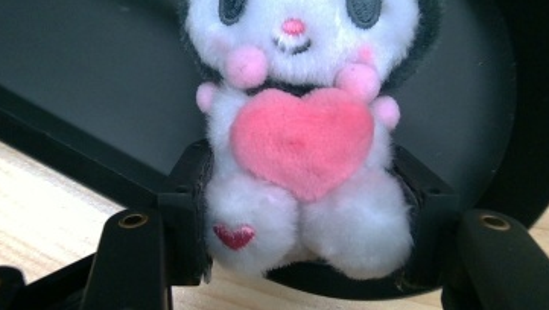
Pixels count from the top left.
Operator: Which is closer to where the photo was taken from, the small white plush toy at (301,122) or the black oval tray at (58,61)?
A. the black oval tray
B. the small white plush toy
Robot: B. the small white plush toy
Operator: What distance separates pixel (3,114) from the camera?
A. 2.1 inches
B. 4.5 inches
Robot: B. 4.5 inches
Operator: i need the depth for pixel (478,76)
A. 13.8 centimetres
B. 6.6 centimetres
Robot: A. 13.8 centimetres
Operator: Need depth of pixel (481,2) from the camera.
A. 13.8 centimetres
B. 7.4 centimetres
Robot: A. 13.8 centimetres
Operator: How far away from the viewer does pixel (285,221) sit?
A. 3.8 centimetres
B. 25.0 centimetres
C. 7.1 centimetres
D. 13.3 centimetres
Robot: C. 7.1 centimetres
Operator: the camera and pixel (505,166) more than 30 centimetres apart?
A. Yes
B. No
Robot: B. No
